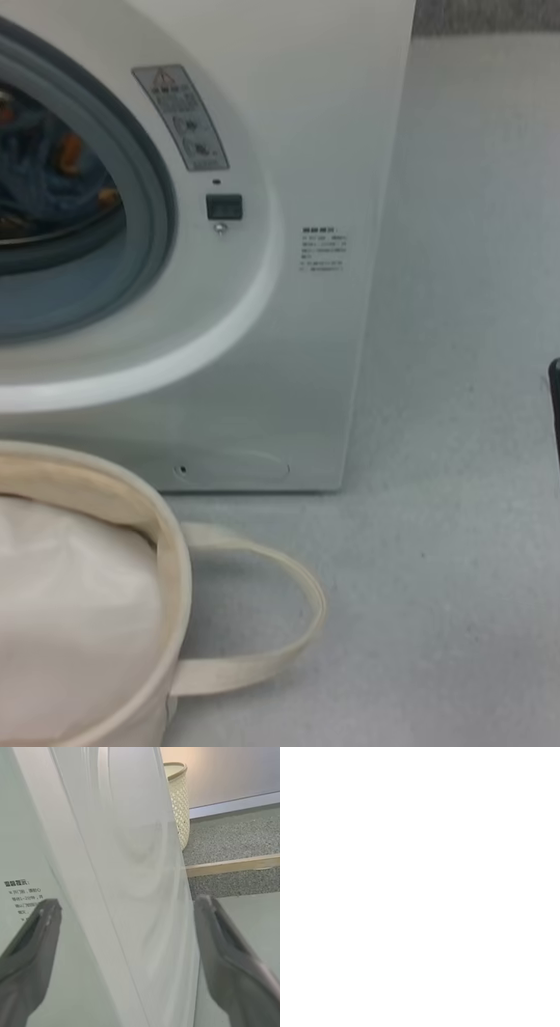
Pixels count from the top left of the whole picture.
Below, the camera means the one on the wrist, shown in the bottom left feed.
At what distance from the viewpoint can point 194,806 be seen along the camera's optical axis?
50.56 inches

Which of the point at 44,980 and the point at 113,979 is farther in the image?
the point at 113,979

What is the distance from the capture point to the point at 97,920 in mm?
318

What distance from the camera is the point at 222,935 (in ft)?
0.32

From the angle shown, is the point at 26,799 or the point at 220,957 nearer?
the point at 220,957

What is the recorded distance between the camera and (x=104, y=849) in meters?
0.34

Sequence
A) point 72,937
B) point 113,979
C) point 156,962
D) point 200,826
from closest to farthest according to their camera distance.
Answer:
point 72,937
point 113,979
point 156,962
point 200,826

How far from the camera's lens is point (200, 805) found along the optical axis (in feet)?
4.20

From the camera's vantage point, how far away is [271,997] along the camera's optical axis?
0.08m

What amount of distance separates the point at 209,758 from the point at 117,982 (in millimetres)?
1020

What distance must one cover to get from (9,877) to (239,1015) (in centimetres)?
23.3

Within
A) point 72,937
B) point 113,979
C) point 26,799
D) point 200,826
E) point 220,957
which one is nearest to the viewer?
point 220,957

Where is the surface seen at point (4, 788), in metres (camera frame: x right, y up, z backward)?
(-0.096, 0.069, -0.230)

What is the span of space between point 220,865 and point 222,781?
0.39m

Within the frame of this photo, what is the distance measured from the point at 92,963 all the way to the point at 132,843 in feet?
0.56

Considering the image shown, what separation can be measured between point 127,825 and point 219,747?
2.907 feet

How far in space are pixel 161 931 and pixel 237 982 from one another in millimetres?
437

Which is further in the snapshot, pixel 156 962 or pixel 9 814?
pixel 156 962

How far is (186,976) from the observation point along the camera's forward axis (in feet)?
2.20

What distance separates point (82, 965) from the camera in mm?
314

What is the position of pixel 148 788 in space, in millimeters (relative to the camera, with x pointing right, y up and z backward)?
(12, 150, -506)

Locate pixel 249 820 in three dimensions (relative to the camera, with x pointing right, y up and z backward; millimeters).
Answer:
(379, 232, -1187)

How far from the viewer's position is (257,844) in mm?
1035
